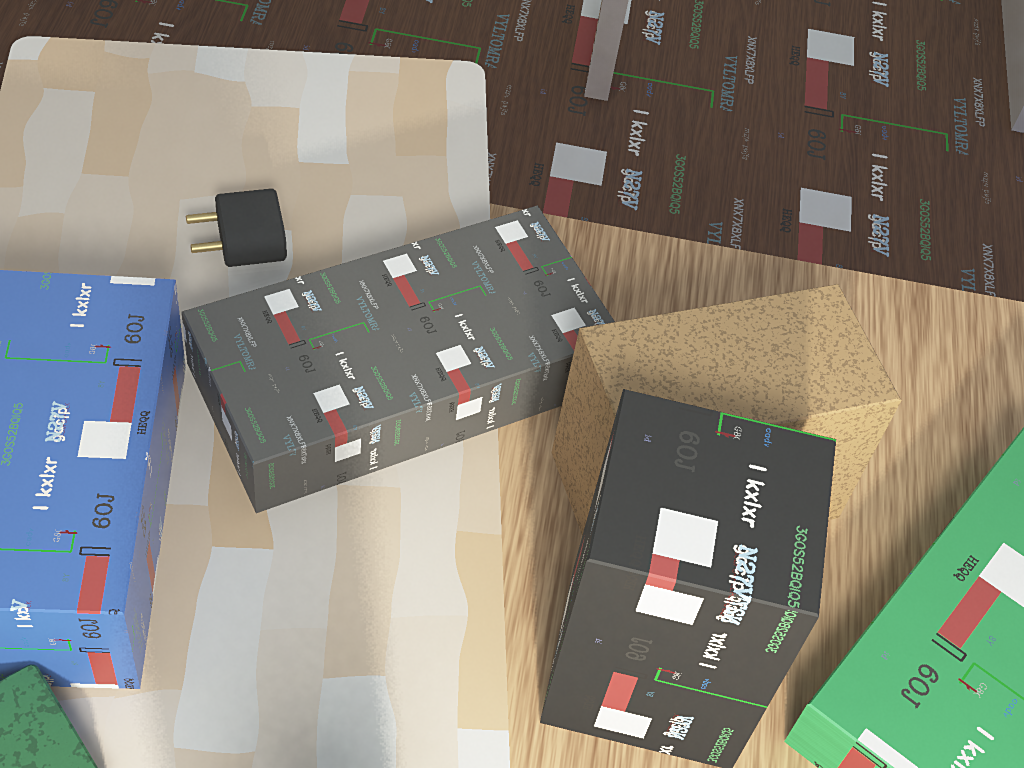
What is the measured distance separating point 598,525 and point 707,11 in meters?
1.742

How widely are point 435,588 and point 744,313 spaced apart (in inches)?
6.78

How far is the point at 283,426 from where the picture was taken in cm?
61.9

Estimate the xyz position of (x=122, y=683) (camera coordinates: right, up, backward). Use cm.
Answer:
(-15.1, -11.6, -58.0)

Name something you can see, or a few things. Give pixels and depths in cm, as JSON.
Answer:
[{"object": "plug", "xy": [245, 228], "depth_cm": 70.6}]

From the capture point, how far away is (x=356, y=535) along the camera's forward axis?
0.637 meters

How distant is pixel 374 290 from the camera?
0.668 m

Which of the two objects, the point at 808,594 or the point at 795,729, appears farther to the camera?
the point at 795,729

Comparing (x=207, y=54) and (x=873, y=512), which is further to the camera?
(x=207, y=54)

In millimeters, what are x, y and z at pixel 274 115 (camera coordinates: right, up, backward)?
(-125, 141, -783)

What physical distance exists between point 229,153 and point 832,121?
1397 mm

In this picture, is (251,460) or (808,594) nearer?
(808,594)

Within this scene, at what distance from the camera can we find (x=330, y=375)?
0.637 m

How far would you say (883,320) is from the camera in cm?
74.3

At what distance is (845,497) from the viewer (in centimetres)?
65.4

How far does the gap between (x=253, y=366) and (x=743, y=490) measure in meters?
0.230

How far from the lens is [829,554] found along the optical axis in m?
0.658

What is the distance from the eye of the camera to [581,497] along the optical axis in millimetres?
640
